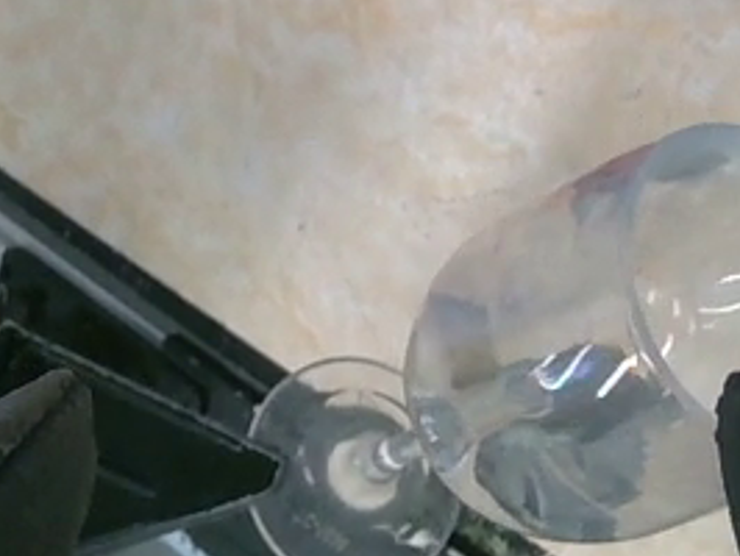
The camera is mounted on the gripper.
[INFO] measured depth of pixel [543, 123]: 519 mm
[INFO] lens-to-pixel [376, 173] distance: 582 mm
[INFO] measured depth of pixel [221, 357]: 672 mm
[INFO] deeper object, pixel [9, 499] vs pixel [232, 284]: pixel [232, 284]
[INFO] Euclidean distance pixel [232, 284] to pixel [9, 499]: 541 mm
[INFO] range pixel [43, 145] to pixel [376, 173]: 274 mm
